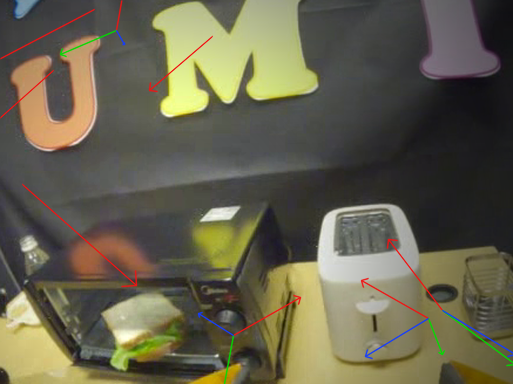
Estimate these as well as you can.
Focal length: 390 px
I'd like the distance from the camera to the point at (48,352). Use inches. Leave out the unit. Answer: 22.4
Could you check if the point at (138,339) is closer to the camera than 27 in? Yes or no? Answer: Yes.
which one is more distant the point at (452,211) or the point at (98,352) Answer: point at (452,211)
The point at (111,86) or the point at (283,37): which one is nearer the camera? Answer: point at (283,37)
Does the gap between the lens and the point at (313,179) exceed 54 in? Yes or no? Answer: No.
